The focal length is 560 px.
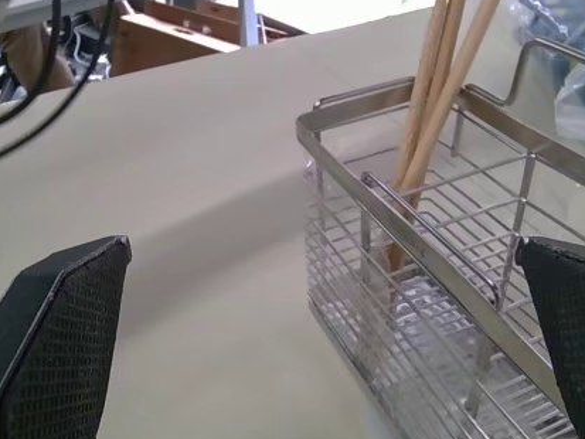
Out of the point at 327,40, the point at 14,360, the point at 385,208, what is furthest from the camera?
the point at 327,40

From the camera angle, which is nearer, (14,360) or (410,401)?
(14,360)

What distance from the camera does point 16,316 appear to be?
0.214 ft

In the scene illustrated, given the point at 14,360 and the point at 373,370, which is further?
the point at 373,370

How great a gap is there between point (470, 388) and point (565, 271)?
5.11 inches

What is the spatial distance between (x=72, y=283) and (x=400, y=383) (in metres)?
0.213

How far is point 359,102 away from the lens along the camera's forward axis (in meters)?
0.265

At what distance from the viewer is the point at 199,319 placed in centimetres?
35.2

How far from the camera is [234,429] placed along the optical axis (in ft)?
0.954

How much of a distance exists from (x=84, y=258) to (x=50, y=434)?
2.7 cm

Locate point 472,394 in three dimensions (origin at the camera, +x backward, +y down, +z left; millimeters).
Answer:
(-209, 63, -65)

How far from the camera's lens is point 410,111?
27.9 centimetres

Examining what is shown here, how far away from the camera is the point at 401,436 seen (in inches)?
10.88

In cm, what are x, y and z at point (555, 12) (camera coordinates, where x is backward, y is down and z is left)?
(-56.0, -20.0, -25.2)

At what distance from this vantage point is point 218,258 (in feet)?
1.306

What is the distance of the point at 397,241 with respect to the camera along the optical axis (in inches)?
8.28

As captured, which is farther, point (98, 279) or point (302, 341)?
point (302, 341)

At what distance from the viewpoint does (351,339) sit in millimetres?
304

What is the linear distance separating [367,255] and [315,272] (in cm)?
10.0

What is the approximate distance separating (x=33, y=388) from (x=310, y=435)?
247mm

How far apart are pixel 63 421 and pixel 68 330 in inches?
0.44

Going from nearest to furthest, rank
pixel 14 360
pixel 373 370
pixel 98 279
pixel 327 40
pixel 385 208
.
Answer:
pixel 14 360 < pixel 98 279 < pixel 385 208 < pixel 373 370 < pixel 327 40

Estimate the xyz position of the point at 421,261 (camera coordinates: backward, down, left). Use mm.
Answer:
(-194, 14, -43)
